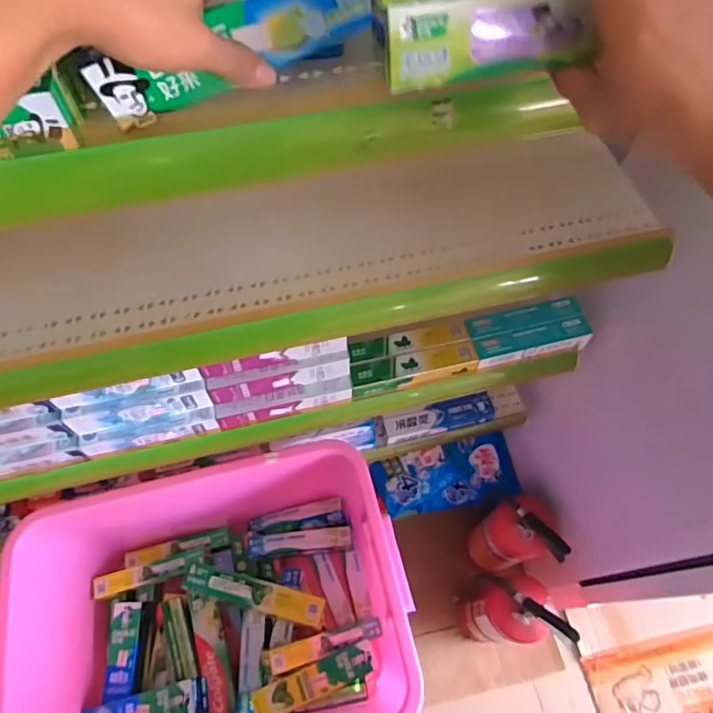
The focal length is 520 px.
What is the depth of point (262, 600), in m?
0.83
